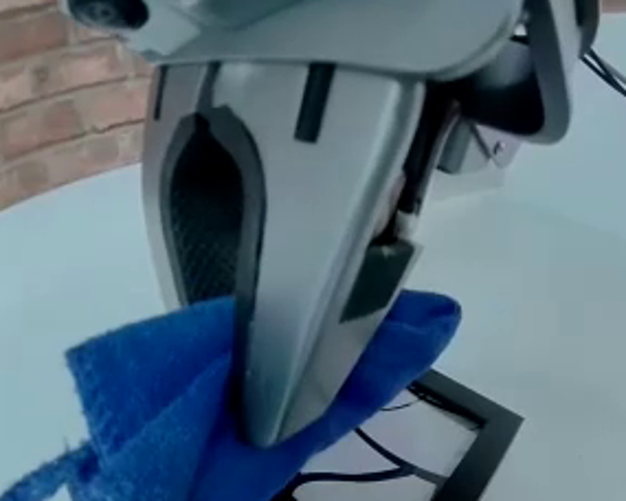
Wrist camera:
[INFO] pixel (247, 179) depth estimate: 93 millimetres
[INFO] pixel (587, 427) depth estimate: 115 millimetres
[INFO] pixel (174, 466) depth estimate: 78 millimetres
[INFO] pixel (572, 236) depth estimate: 382 millimetres
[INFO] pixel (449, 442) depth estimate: 119 millimetres
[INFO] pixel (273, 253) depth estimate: 87 millimetres
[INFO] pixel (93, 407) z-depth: 78 millimetres
